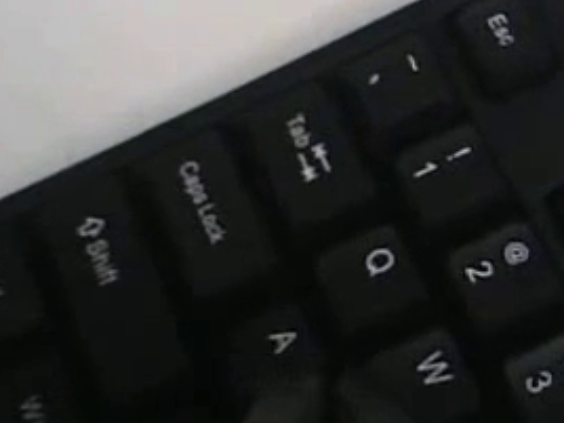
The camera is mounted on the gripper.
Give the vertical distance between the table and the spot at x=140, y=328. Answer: ~1.8 cm
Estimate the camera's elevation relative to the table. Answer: ~17.6 cm
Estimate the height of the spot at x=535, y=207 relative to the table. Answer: ~2.0 cm
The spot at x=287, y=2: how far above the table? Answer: ~0.0 cm
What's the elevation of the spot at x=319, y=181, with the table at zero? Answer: ~2.0 cm
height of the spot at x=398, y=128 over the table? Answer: ~2.0 cm
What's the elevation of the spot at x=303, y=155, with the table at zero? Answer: ~2.0 cm
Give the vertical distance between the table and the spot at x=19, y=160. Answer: ~0.0 cm
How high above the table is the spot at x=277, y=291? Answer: ~1.9 cm
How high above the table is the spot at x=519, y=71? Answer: ~2.0 cm
